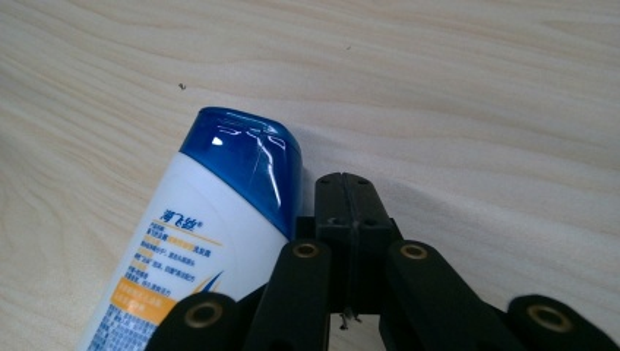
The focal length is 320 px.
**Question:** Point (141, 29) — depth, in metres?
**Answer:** 0.184 m

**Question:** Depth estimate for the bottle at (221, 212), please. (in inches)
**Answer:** 3.9 in

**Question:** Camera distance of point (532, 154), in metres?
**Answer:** 0.121 m

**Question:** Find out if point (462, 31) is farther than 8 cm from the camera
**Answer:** yes

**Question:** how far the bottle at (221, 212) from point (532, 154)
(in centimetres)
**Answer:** 11.7 cm

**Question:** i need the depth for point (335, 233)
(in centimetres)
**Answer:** 7.6 cm

